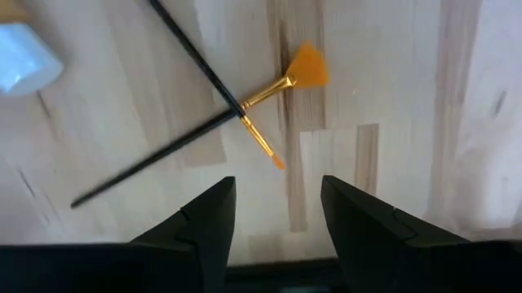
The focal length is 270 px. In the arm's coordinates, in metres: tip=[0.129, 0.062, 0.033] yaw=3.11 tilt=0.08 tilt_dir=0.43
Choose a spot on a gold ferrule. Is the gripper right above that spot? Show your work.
Gold ferrule: pixel (285, 82)
Spot straight below the gripper: (284, 147)
Offset right in the picture ~ 0.000 m
Offset up in the picture ~ 0.036 m
Picture right, in the arm's axes = (cos(yaw), sin(yaw)) = (cos(3.11), sin(3.11)) = (-1.000, 0.032)
Picture up, in the arm's axes = (-sin(yaw), cos(yaw)) = (-0.032, -1.000)
Move = offset right * picture right + offset up * picture up = 0.000 * (-1.000, 0.032) + 0.036 * (-0.032, -1.000) = (-0.001, -0.036) m
Target = tip + move = (0.129, 0.062) + (-0.001, -0.036) = (0.128, 0.026) m
Length of the move = sqrt((-0.001)**2 + (-0.036)**2) = 0.036 m
Lined up (within 0.02 m)? 0.036 >= 0.02, so no
